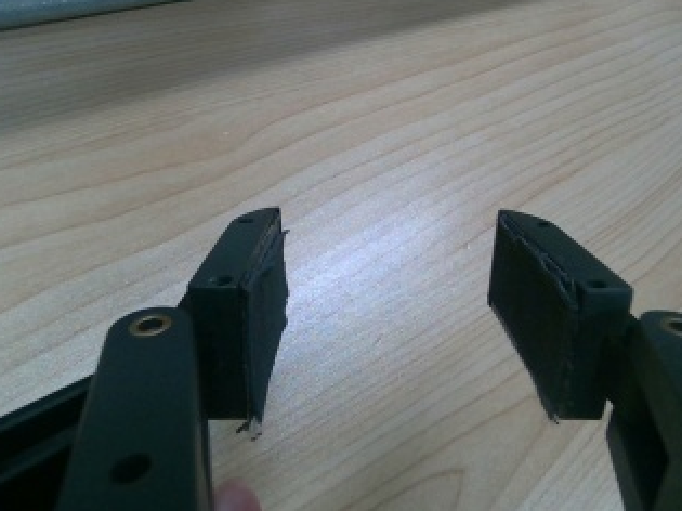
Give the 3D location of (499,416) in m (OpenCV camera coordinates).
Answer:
(0.047, 0.047, 0.136)

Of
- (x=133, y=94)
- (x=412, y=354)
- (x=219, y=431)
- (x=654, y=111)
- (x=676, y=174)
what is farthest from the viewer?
(x=654, y=111)

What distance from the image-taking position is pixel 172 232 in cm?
14.2

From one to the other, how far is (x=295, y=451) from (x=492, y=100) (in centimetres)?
16.9

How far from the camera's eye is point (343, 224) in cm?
15.7

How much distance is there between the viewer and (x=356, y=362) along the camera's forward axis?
0.14 metres

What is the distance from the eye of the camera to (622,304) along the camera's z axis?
0.240 feet

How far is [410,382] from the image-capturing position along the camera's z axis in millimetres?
135

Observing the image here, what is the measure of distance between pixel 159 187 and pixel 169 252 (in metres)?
0.02

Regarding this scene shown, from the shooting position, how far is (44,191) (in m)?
0.14

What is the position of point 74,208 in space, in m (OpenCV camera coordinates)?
(-0.077, -0.013, 0.138)

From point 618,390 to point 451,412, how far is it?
2.53 inches

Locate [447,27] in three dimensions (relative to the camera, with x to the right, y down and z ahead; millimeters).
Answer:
(52, -113, 229)

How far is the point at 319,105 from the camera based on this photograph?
0.596 feet

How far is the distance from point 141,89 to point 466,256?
5.00 inches

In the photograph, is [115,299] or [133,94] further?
[133,94]

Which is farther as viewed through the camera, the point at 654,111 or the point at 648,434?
the point at 654,111

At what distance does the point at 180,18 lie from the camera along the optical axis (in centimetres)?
18.6

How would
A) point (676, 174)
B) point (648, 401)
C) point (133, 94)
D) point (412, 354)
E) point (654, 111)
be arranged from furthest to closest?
point (654, 111) → point (676, 174) → point (133, 94) → point (412, 354) → point (648, 401)

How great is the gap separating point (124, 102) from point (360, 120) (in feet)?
0.28

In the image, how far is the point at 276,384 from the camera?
0.417 ft

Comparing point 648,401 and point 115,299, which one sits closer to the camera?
point 648,401

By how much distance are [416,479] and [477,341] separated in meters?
0.05
